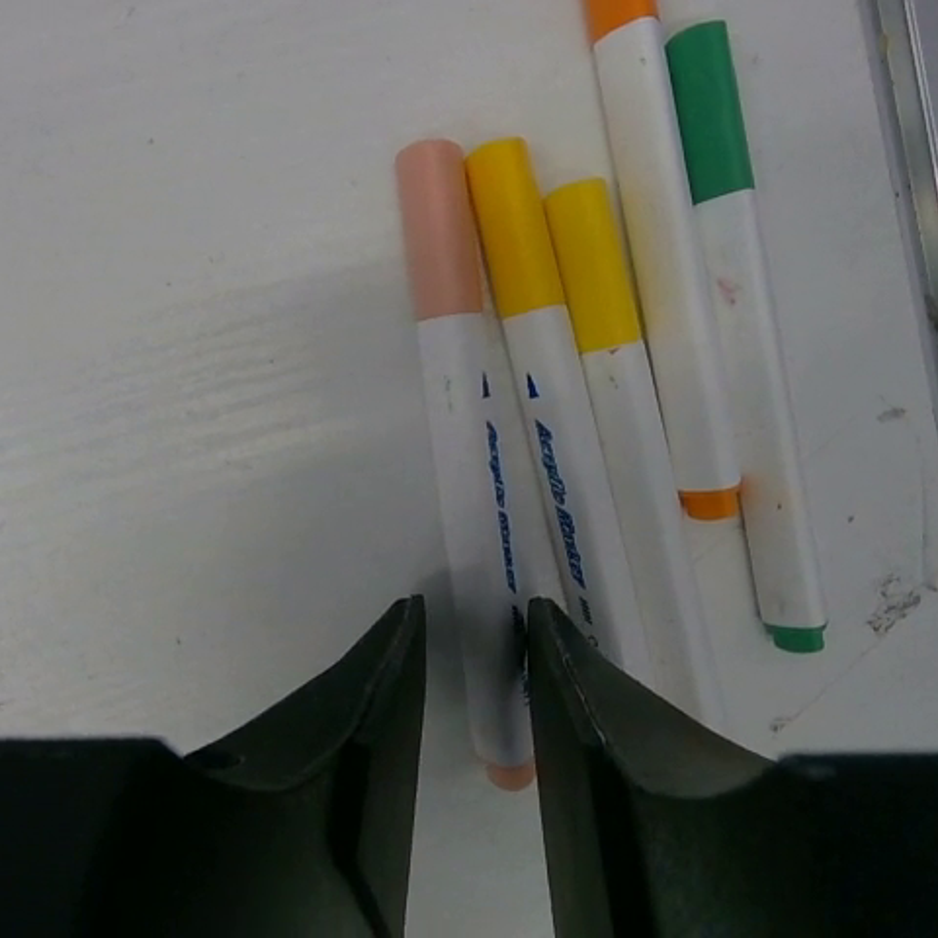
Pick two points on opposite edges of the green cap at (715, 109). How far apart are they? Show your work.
Actual span: about 1.1 cm
Endpoints: (678, 117), (740, 105)
Apparent span = sqrt((740 - 678)^2 + (117 - 105)^2) = 63 px
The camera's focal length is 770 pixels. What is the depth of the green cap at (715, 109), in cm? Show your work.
Distance from the camera = focal length * actual span / apparent span = 770 * 1.1 / 63 = 13.4 cm
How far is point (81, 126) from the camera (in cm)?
13.3
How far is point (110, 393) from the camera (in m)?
0.139
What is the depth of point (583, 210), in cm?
13.8
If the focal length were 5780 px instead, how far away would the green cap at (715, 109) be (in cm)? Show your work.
Distance from the camera = focal length * actual span / apparent span = 5780 * 1.1 / 63 = 100.9 cm
